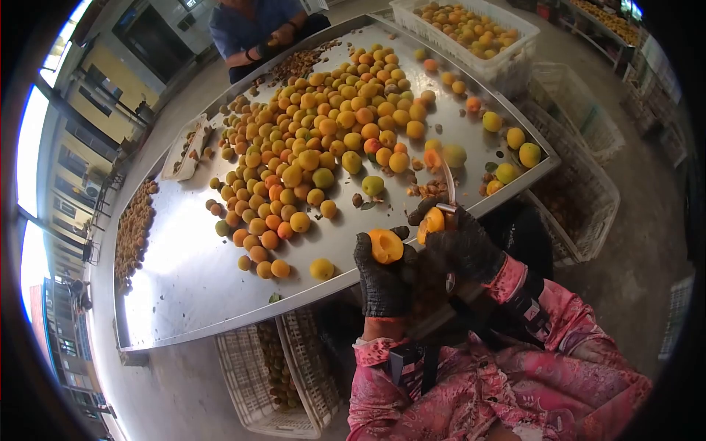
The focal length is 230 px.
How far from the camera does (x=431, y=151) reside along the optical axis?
452 mm

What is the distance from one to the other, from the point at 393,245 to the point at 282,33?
905 millimetres

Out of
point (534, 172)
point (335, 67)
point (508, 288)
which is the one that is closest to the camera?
point (508, 288)

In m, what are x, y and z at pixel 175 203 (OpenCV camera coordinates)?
(-0.748, -0.026, 0.703)

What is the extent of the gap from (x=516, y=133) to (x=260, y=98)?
2.919ft

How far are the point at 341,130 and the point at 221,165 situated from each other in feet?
1.568

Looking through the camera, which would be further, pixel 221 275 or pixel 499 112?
pixel 221 275

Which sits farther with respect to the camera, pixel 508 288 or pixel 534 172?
pixel 534 172

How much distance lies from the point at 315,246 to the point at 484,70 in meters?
0.628

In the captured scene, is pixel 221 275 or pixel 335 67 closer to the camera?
pixel 221 275

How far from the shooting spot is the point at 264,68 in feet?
2.659

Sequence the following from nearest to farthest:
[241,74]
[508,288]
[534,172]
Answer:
[508,288], [534,172], [241,74]

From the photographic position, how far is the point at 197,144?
730 mm

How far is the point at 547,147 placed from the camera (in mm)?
344

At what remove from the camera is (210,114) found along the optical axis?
0.878 m

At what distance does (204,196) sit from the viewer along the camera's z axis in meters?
0.680

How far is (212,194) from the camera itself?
682mm

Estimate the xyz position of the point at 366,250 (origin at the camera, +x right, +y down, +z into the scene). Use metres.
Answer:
(0.011, 0.053, 0.293)

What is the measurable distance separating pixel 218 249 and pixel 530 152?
2.704 feet

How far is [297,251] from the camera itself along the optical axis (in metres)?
0.508

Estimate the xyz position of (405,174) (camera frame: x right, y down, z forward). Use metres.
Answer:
(0.104, -0.076, 0.481)

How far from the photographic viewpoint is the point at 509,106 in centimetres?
39.7

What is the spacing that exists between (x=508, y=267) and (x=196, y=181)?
1008mm
